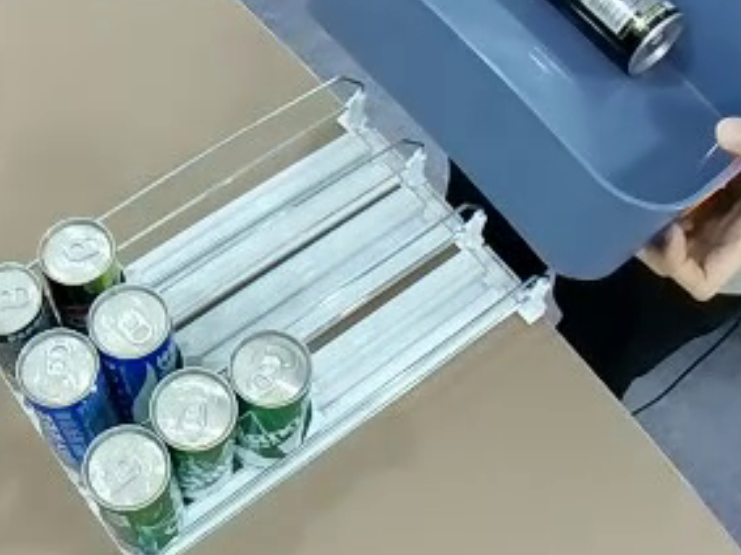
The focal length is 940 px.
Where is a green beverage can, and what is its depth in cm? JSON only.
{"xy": [195, 409], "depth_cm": 55.5}
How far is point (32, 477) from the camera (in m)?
0.683
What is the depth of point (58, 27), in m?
0.853
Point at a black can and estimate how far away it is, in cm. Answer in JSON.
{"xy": [627, 17], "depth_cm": 51.5}
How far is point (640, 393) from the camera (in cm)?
167.8
